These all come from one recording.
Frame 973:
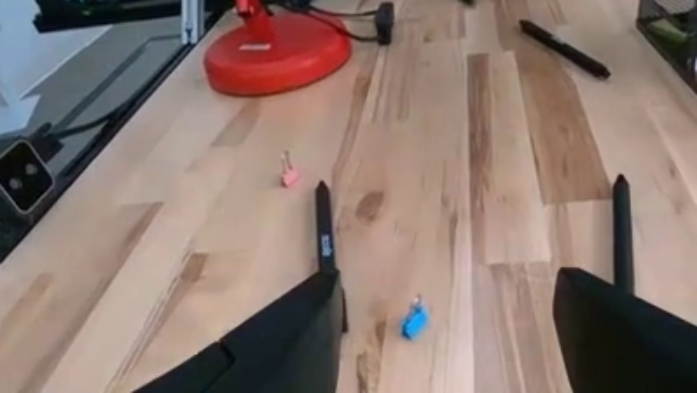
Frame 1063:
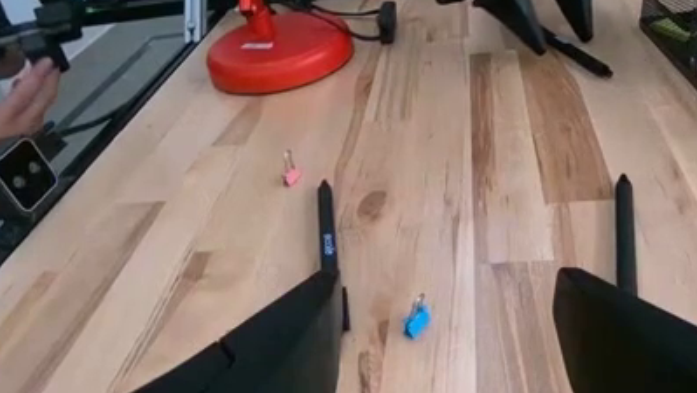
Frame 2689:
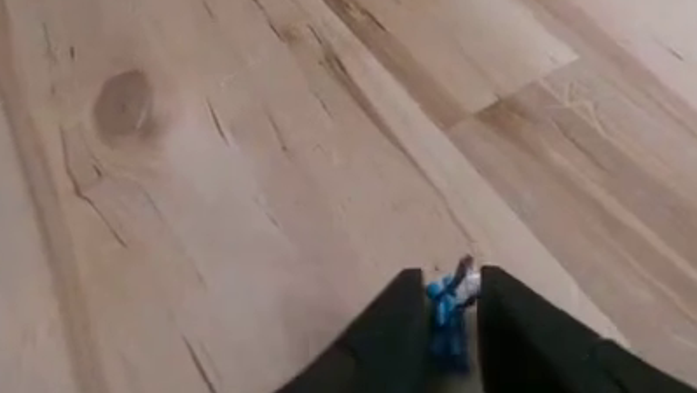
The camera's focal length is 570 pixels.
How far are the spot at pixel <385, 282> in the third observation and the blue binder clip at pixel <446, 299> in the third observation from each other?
14 millimeters
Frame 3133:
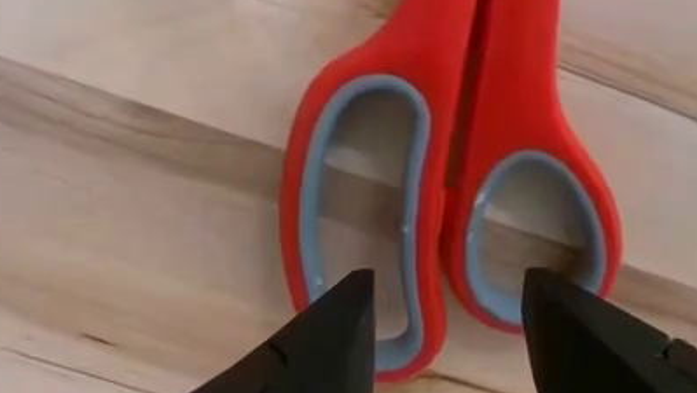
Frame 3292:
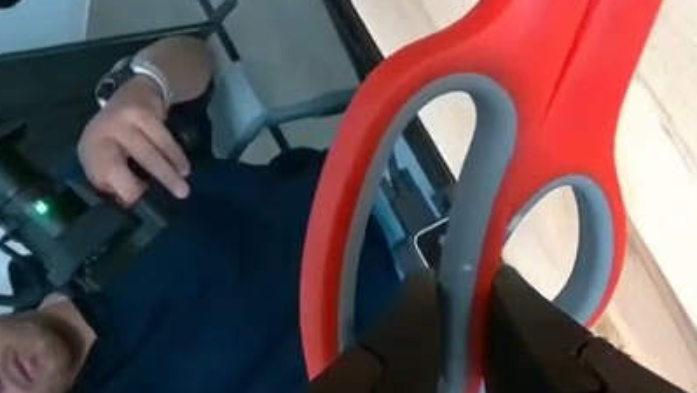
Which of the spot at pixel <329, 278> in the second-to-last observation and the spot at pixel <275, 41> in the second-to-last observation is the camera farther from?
the spot at pixel <329, 278> in the second-to-last observation
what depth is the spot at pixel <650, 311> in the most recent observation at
278 millimeters
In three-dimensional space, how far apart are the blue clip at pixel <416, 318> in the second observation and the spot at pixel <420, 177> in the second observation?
131 millimeters
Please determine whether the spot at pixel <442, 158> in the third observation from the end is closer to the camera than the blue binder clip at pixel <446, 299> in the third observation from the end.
no
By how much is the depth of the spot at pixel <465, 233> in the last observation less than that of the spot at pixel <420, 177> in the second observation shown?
300 millimeters
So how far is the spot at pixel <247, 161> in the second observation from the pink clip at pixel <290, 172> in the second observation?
48 millimeters
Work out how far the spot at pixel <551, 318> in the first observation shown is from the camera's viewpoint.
275 millimeters
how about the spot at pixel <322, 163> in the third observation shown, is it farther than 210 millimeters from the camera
no
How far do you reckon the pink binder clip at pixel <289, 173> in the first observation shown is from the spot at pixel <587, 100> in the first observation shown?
239 millimeters
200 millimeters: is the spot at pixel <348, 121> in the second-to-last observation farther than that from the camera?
no
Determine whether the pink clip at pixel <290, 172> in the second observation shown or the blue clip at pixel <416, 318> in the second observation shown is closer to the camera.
the blue clip
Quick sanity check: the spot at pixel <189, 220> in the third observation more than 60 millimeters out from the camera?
yes
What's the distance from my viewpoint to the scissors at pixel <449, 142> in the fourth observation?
112 millimeters
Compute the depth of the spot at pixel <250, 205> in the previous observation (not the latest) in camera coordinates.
125 millimeters
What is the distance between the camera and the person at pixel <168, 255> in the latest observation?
693 millimeters
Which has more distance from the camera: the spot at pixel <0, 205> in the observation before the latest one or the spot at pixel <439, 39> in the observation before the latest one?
the spot at pixel <0, 205> in the observation before the latest one
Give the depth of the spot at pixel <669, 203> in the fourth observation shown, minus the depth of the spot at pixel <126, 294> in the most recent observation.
-573 millimeters
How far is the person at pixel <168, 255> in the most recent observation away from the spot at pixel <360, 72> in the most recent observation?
406 millimeters
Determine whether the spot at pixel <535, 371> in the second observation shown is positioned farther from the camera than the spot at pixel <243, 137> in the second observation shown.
no
